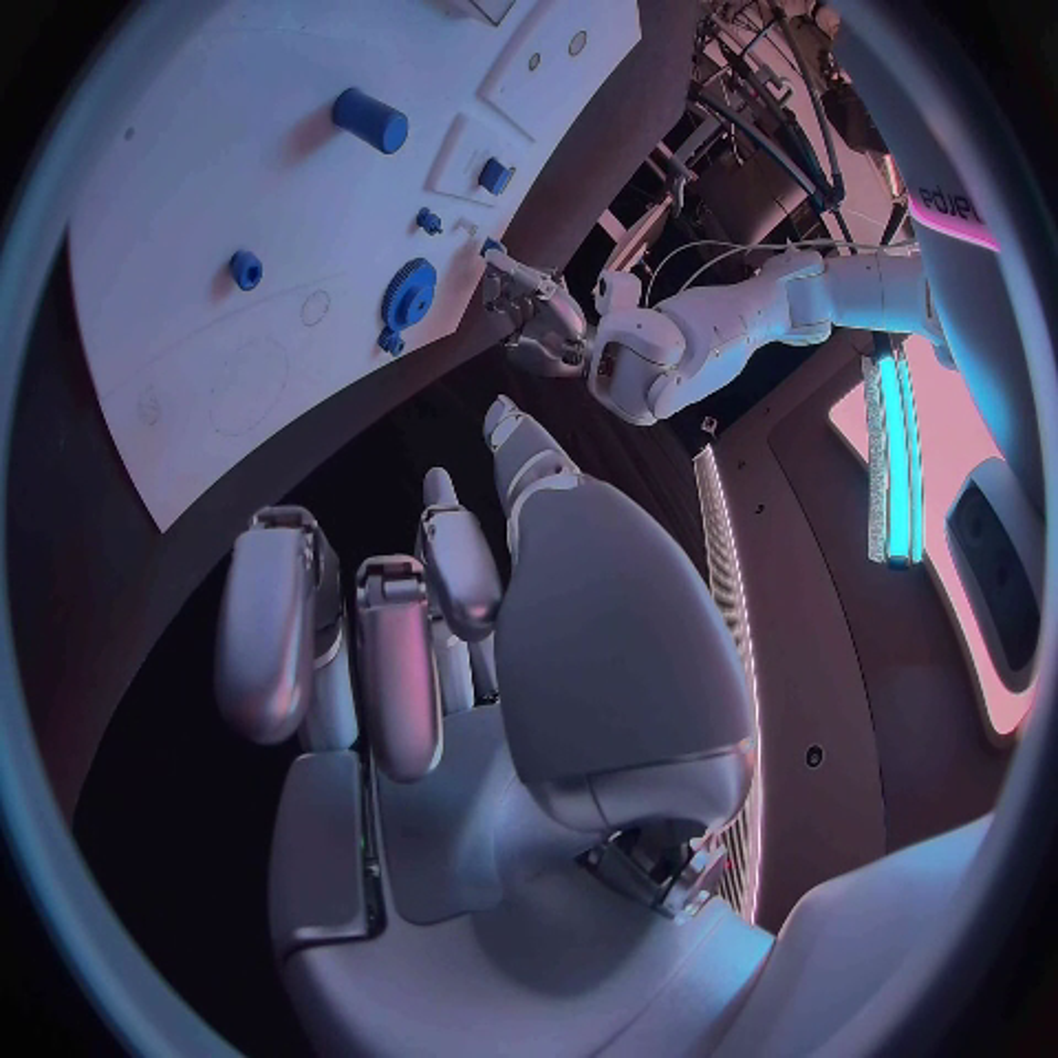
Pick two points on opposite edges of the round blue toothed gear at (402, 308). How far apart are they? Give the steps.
Physical size ≈ 7.5 cm
Opposite edges: (384, 346), (426, 261)
Size in the image = √((426 - 384)² + (346 - 261)²) = 95 px
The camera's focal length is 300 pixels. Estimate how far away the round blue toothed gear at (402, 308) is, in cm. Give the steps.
Depth = focal length · physical size / size in the image = 300 · 7.5 / 95 = 23.7 cm
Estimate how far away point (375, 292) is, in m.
0.194
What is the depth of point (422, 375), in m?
0.413
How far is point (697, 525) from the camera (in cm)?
199.2
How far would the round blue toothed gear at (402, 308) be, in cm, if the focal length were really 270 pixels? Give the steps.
Depth = focal length · physical size / size in the image = 270 · 7.5 / 95 = 21.3 cm
